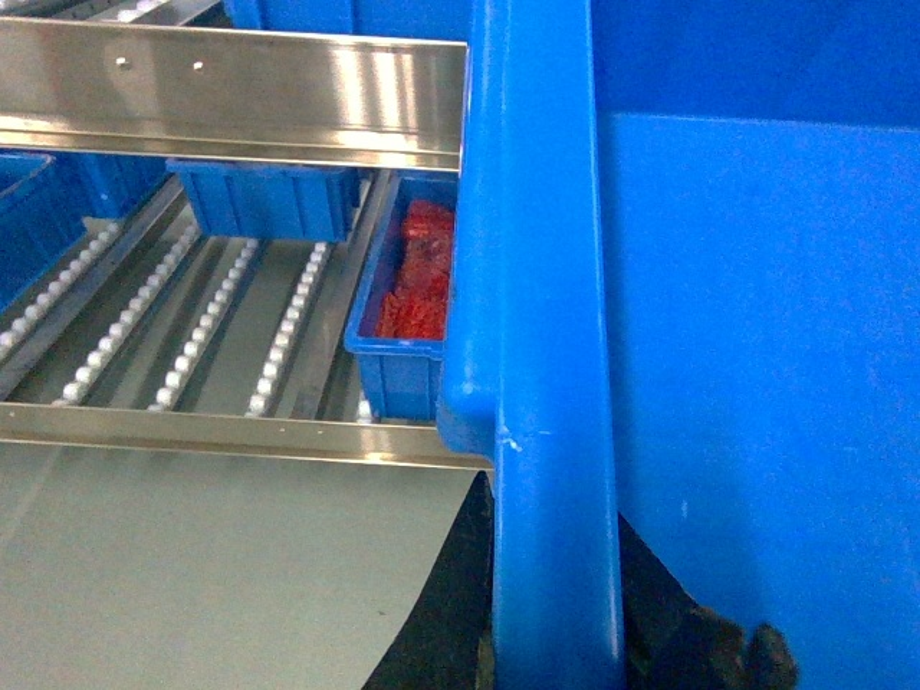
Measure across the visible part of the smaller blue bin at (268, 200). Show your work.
Real span ≈ 30.7 cm
Opposite edges: (188, 197), (352, 205)
Span in the image = √((352 − 188)² + (205 − 197)²) = 164 px
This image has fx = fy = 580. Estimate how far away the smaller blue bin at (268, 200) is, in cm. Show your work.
Depth = focal length × real span / span in the image = 580 × 30.7 / 164 = 108.6 cm
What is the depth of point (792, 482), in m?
0.23
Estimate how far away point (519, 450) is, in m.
0.07
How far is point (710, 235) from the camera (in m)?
0.27
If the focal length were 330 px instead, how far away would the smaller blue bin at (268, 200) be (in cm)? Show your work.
Depth = focal length × real span / span in the image = 330 × 30.7 / 164 = 61.8 cm
